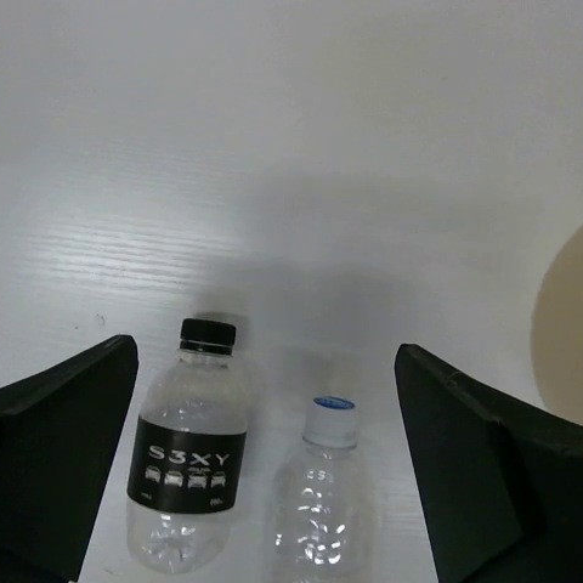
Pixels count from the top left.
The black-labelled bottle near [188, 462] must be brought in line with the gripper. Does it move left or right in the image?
right
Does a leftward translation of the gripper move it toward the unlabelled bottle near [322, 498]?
no
